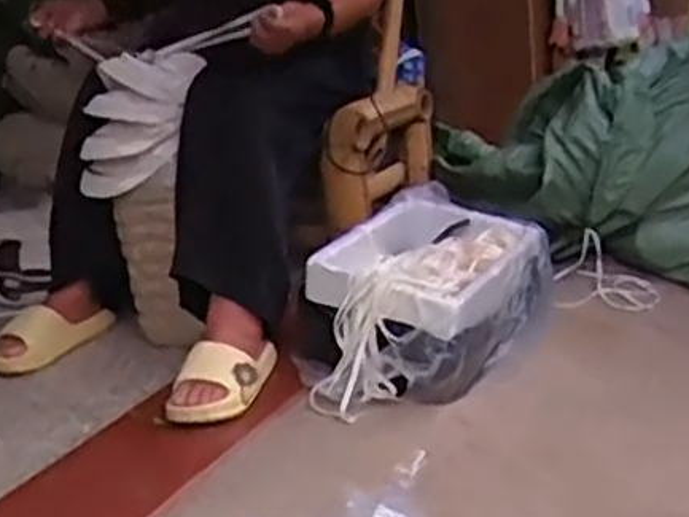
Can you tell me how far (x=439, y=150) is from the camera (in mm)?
1892

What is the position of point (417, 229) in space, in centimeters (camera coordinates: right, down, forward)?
(11.7, -4.6, 155.0)

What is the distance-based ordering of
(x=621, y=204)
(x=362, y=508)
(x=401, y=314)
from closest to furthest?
(x=362, y=508) → (x=401, y=314) → (x=621, y=204)

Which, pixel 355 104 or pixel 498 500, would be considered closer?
pixel 498 500

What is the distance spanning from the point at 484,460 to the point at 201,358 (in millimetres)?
407

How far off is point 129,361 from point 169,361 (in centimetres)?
7.6

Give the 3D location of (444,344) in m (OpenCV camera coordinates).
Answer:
(0.135, 0.116, 1.306)

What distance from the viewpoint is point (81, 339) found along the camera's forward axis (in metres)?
1.616

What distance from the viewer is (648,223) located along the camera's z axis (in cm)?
169.7

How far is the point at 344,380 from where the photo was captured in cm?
136.6

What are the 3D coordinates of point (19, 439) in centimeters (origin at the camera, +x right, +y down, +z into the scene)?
(-44.8, 25.1, 136.5)

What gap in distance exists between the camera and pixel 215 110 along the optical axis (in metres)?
1.407

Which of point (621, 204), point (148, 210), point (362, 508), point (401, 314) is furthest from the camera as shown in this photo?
point (621, 204)

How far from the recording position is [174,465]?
123.6 centimetres

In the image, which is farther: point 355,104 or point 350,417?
point 355,104

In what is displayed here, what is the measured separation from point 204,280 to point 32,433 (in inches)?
12.55

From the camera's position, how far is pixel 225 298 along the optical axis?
1432 millimetres

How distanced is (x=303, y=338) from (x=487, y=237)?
33.9cm

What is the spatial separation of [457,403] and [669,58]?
2.761ft

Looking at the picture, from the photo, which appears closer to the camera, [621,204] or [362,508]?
[362,508]

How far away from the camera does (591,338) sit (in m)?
1.529

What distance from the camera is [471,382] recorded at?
1353mm

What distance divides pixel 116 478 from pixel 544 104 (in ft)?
3.091
